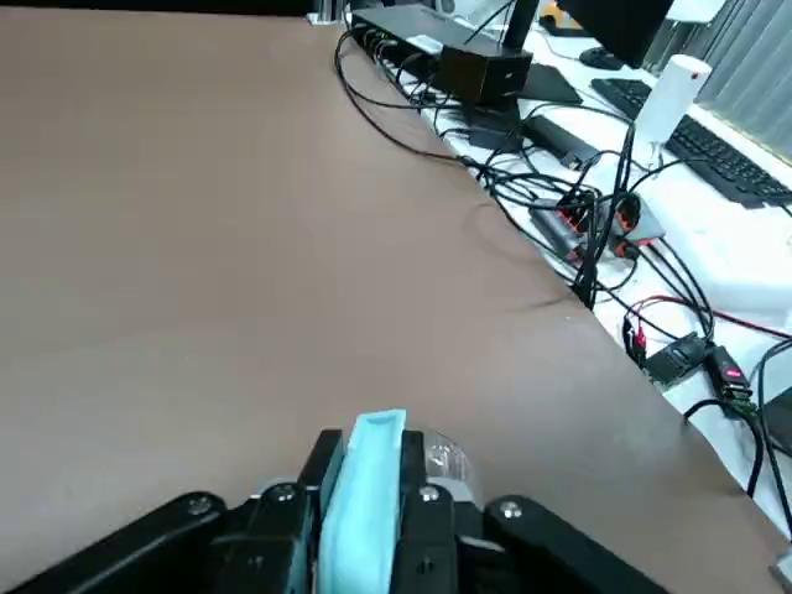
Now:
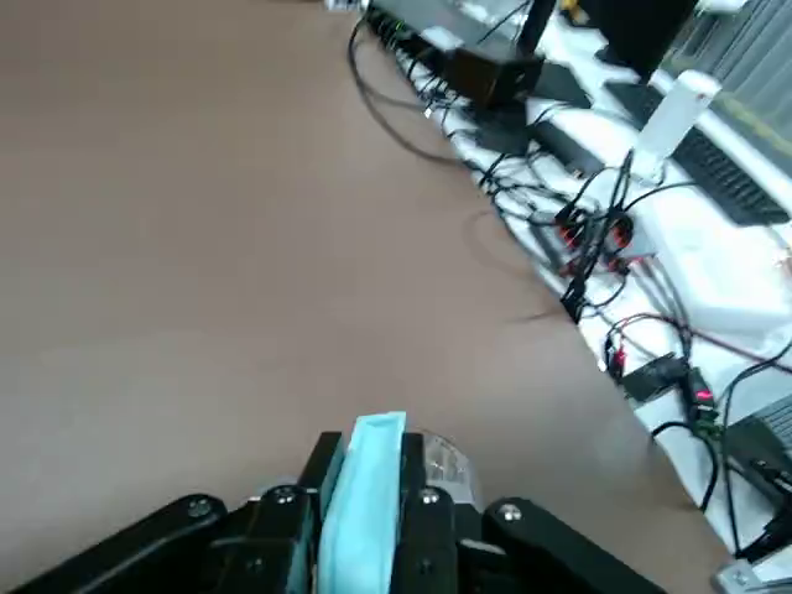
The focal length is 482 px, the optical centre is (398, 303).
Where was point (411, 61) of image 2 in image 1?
[397, 69]
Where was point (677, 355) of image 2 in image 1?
[699, 335]
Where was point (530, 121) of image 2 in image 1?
[522, 117]
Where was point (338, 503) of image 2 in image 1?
moved
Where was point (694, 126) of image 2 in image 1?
[686, 115]
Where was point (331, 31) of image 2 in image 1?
[316, 44]
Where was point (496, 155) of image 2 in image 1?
[490, 151]
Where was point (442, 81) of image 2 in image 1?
[430, 85]
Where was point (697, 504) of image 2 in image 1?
[743, 488]
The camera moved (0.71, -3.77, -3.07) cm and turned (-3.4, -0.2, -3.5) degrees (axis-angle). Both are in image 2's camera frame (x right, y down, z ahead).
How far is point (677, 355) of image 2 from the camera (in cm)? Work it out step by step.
Match in image 1: (699, 335)
Lens distortion: small
With the camera's turn undone = (699, 335) rotated by (3.4, 0.2, 3.5) degrees = (699, 325)
Disparity in y = 325 - 355 = -30 px
Pixels from centre = 325 - 303 = 22 px
Depth = (focal length × move down - pixels from centre × move ahead) / disparity = (482 × (-3.77) - 22 × (-3.07)) / (-30) = (-1817.14 - (-67.54)) / (-30) = -1749.6 / (-30) = 58.3 cm
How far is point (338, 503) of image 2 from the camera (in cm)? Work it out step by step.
Match in image 1: it moved, so can't triangulate
Depth by eye ≈ 12.8 cm
